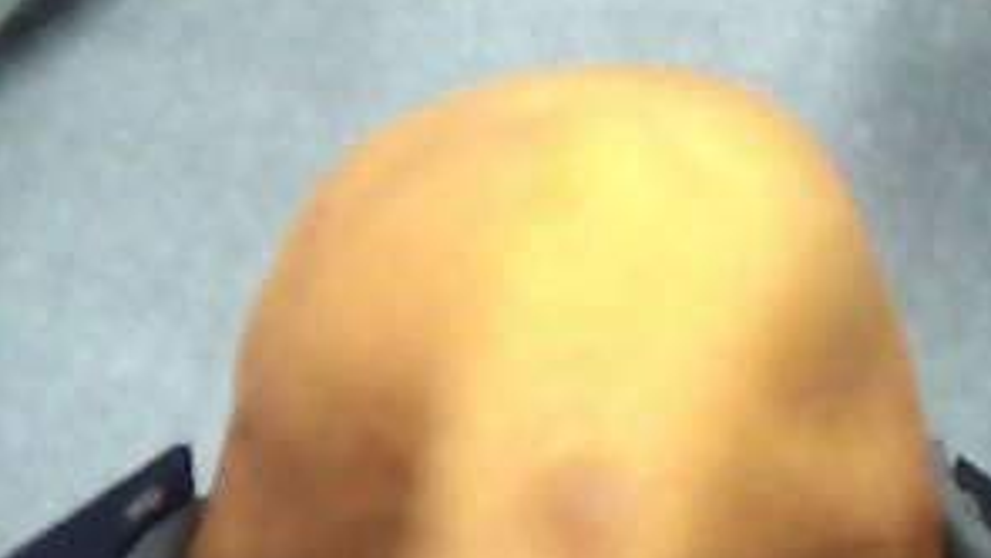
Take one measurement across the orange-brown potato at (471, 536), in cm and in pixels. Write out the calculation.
Real span: about 5.6 cm
Edge pixels: (196, 536), (945, 536)
Span in the image = 945 - 196 = 749 px
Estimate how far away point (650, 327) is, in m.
0.100
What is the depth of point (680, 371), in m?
0.099
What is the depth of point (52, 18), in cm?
33.2
